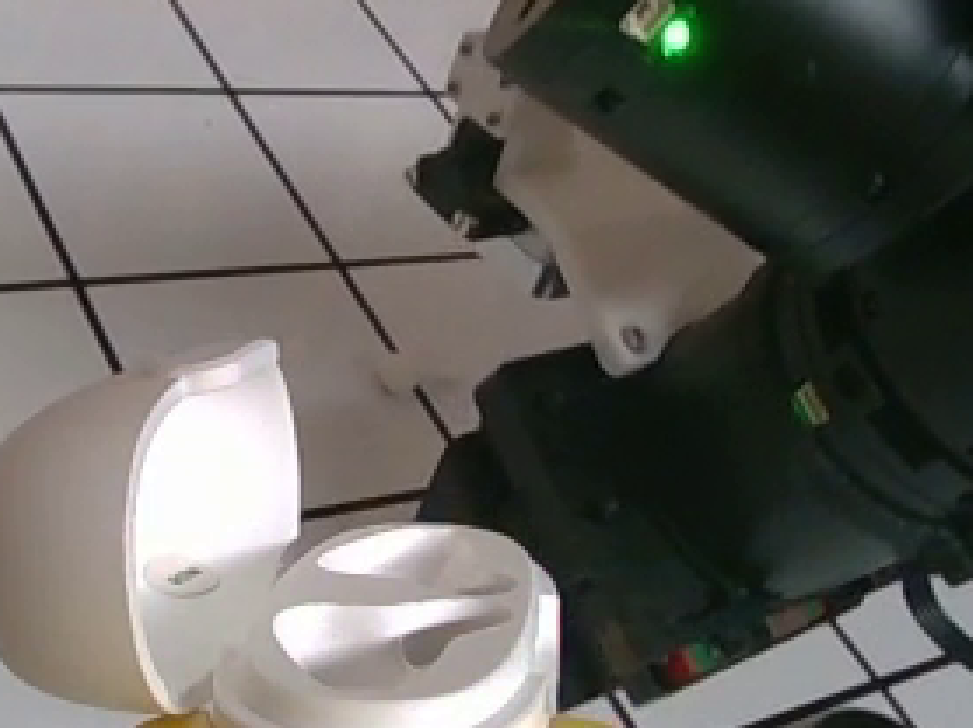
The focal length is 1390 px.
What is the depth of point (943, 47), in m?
0.181
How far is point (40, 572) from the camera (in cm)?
8.4
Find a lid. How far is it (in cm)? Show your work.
Position in the image: (141, 502)
Opposite edges: (105, 380), (183, 707)
Apparent span = √((183 - 105)² + (707 - 380)²) = 336 px
Actual span ≈ 2.1 cm
Depth = focal length × actual span / apparent span = 1390 × 2.1 / 336 = 8.7 cm
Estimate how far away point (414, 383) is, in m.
0.460
